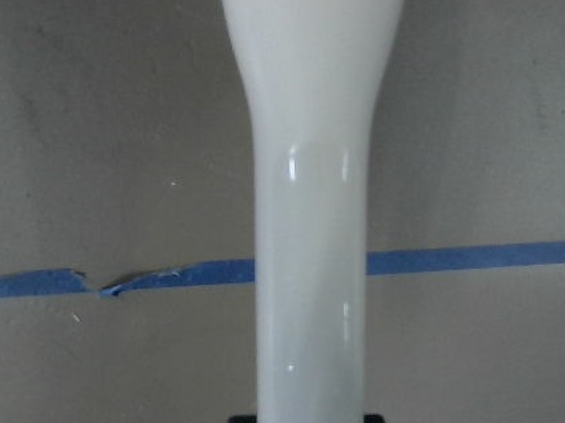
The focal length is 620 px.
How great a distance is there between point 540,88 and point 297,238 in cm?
12.3

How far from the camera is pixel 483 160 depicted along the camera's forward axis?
213 millimetres

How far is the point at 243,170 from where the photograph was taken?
0.20 m

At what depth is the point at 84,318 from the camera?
0.21 meters

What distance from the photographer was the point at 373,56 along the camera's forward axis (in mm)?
126

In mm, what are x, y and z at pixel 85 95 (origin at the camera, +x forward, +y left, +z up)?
(180, 58, 34)

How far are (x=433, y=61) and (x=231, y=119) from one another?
65mm

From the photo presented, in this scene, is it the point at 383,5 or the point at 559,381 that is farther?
the point at 559,381

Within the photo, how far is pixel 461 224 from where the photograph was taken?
224 millimetres

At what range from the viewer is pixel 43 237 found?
19.8 centimetres

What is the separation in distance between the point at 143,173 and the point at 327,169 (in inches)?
3.47

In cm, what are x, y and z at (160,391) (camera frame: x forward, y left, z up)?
(23.6, 4.7, -7.0)

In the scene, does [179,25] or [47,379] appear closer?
[179,25]

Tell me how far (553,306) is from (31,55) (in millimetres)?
213

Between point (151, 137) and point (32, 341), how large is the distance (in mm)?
88

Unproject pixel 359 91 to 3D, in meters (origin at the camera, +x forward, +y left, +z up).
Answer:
(0.125, -0.015, 0.024)

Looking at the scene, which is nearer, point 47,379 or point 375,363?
point 47,379

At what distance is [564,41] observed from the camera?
0.20 meters

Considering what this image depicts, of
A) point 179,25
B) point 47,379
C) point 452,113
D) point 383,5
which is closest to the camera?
point 383,5

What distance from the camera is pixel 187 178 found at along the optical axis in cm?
19.7

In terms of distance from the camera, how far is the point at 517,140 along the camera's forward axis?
0.696ft

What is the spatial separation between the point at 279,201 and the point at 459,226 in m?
0.12

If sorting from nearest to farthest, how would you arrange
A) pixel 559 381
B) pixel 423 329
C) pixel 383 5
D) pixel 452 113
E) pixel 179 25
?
1. pixel 383 5
2. pixel 179 25
3. pixel 452 113
4. pixel 423 329
5. pixel 559 381
